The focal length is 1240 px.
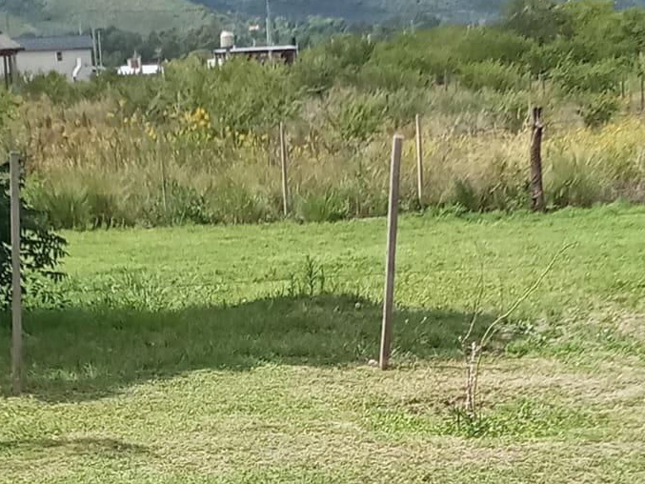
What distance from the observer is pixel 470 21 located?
41.2 meters

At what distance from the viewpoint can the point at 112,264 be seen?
13.0m

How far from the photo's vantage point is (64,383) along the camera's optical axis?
26.1 ft

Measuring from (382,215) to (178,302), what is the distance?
606cm

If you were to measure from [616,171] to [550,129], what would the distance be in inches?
173

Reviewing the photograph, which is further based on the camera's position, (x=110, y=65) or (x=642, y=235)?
(x=110, y=65)

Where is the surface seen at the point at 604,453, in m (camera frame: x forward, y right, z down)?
(6.22, 1.42, 1.06)

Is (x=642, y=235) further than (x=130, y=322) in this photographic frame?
Yes

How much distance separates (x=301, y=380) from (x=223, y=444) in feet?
4.91

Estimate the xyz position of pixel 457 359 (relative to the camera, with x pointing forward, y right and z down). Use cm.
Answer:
(839, 92, 80)

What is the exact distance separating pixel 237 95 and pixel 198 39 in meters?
28.7

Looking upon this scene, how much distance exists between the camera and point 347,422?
22.6 feet

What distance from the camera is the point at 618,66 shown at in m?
33.9

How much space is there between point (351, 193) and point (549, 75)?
17.9 m

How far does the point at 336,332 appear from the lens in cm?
917

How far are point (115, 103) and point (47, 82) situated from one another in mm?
4502

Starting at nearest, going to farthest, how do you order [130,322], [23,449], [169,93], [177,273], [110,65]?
[23,449], [130,322], [177,273], [169,93], [110,65]

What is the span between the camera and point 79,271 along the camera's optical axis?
1254cm

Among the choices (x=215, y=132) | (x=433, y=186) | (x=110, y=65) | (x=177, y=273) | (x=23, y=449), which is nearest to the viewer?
(x=23, y=449)

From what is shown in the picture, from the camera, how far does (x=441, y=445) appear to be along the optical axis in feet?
21.0

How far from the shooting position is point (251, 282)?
38.1 feet

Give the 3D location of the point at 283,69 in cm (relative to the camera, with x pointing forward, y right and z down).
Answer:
(3075, -97, -431)

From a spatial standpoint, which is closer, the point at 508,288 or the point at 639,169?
the point at 508,288
